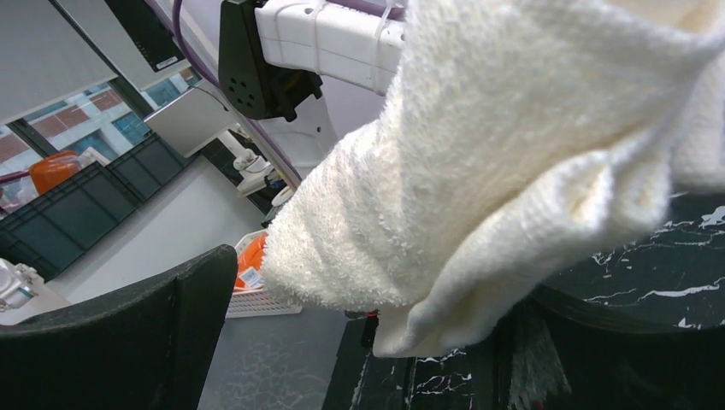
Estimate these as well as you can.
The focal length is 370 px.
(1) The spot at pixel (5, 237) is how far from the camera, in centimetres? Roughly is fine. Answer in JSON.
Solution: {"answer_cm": 171}
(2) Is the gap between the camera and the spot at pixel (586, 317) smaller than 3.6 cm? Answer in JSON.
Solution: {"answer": false}
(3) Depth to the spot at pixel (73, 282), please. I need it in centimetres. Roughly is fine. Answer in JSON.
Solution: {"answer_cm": 188}
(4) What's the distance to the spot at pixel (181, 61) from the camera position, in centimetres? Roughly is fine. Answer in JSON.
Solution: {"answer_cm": 87}
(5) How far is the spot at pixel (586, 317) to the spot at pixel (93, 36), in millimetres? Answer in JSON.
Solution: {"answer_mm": 3498}
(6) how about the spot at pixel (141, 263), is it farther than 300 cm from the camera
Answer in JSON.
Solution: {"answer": false}
